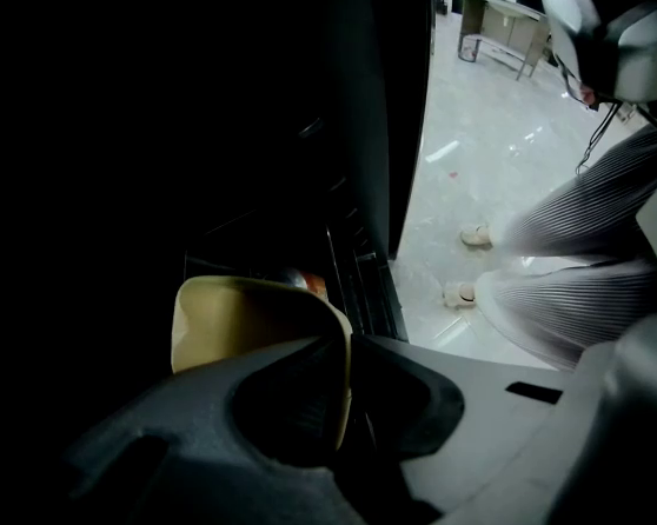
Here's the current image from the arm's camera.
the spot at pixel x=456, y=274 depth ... 62.4 centimeters
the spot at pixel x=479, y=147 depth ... 66.1 centimeters
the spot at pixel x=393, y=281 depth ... 70.2 centimeters
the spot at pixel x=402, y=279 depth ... 69.3 centimeters
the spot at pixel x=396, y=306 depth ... 63.3 centimeters
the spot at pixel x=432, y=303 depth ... 63.7 centimeters
